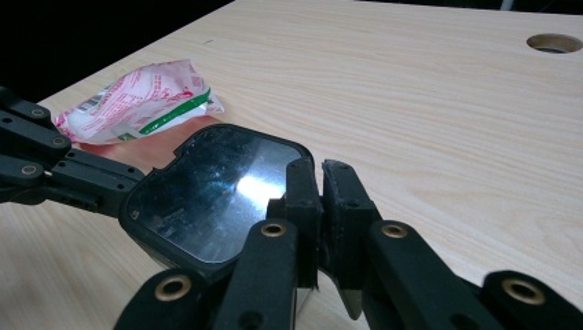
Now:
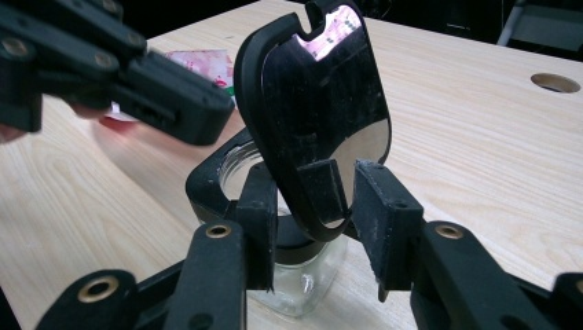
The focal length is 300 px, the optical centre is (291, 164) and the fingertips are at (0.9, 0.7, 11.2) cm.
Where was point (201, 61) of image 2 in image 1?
[171, 71]
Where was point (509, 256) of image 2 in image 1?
[502, 247]
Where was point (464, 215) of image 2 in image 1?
[451, 205]
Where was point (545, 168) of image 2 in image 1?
[542, 142]
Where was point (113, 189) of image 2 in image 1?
[91, 216]
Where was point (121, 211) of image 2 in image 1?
[99, 238]
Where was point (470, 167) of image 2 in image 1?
[459, 150]
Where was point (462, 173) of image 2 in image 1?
[450, 159]
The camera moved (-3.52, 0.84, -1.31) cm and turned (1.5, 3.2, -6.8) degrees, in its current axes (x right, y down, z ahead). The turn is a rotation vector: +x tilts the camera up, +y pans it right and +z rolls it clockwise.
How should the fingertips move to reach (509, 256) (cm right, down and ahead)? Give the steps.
Same point in image 1: (502, 247)
Lens distortion: small
Corrected for the turn = (502, 247) rotated by (-1.5, -3.2, 6.8) degrees = (468, 275)
Parallax in x = 468 - 509 = -41 px
Pixels from centre = 468 - 291 = 177 px
Depth = (focal length * move right - pixels from centre * move ahead) / parallax = (300 * (-3.52) - 177 * (-1.31)) / (-41) = (-1056 - (-231.87)) / (-41) = -824.13 / (-41) = 20.1 cm
Right of the camera ~ 14.8 cm
Down from the camera ~ 6.3 cm
Offset = (right, down, depth) - fingertips = (14.8, 6.3, 20.1) - (0.9, 0.7, 11.2) = (13.9, 5.6, 8.9) cm
If I closed now, would that point be between the fingertips? no
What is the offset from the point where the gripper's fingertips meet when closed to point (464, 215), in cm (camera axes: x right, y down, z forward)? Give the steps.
Same point in image 1: (451, 205)
Lens distortion: small
Corrected for the turn = (451, 205) rotated by (-1.5, -3.2, 6.8) degrees = (425, 229)
Parallax in x = 425 - 464 = -39 px
Pixels from centre = 425 - 291 = 134 px
Depth = (focal length * move right - pixels from centre * move ahead) / parallax = (300 * (-3.52) - 134 * (-1.31)) / (-39) = (-1056 - (-175.54)) / (-39) = -880.46 / (-39) = 22.6 cm
Right of the camera = (x - centre x) * depth / focal length = (464 - 291) * 22.6 / 300 = 13.0 cm
Down from the camera = (y - centre y) * depth / focal length = (215 - 164) * 22.6 / 300 = 3.8 cm
Offset = (right, down, depth) - fingertips = (13.0, 3.8, 22.6) - (0.9, 0.7, 11.2) = (12.1, 3.1, 11.4) cm
If I closed now, would that point be between the fingertips? no
